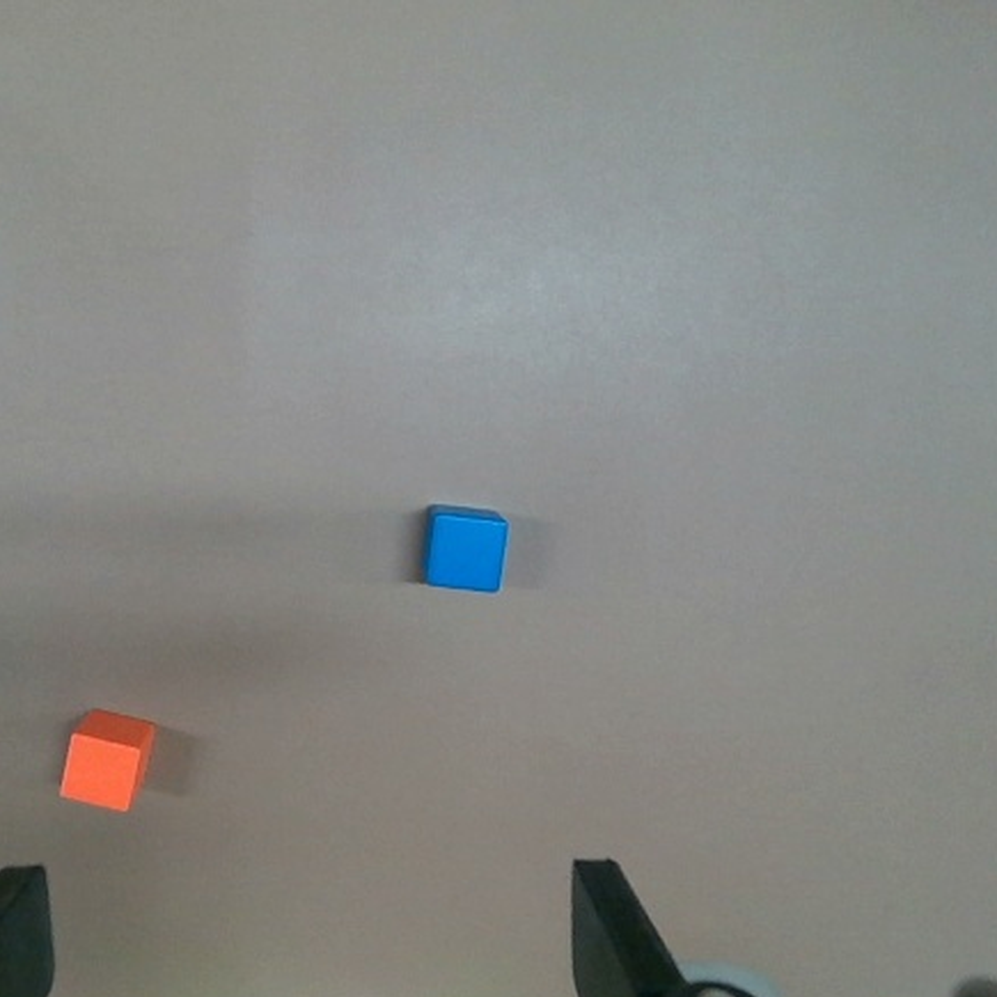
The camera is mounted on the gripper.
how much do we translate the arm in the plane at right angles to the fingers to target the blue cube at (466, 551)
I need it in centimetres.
Right: 7.9 centimetres and up: 1.1 centimetres
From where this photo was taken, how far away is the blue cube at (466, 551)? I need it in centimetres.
59.3 centimetres
